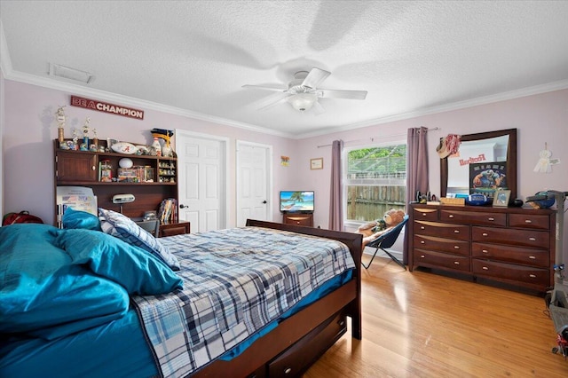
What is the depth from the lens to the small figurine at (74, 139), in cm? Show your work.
Edge pixels: (74, 128), (75, 150)
True span parallel to the image plane ≈ 24.8 cm
Apparent span = √((75 − 74)² + (150 − 128)²) = 22 px
Focal length ≈ 250 px
Distance from the camera = focal length × true span ÷ apparent span = 250 × 24.8 ÷ 22 = 281.8 cm
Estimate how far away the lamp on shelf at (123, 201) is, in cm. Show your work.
Edge pixels: (112, 200), (135, 200)
True span parallel to the image plane ≈ 29.9 cm
Apparent span = 135 − 112 = 23 px
Distance from the camera = focal length × true span ÷ apparent span = 250 × 29.9 ÷ 23 = 325.0 cm
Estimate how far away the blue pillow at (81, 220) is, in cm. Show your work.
Edge pixels: (61, 218), (99, 220)
True span parallel to the image plane ≈ 22.2 cm
Apparent span = √((99 − 61)² + (220 − 218)²) = 38 px
Distance from the camera = focal length × true span ÷ apparent span = 250 × 22.2 ÷ 38 = 146.1 cm
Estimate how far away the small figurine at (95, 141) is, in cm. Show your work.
Edge pixels: (95, 128), (94, 151)
True span parallel to the image plane ≈ 26.8 cm
Apparent span = √((95 − 94)² + (151 − 128)²) = 23 px
Distance from the camera = focal length × true span ÷ apparent span = 250 × 26.8 ÷ 23 = 291.3 cm
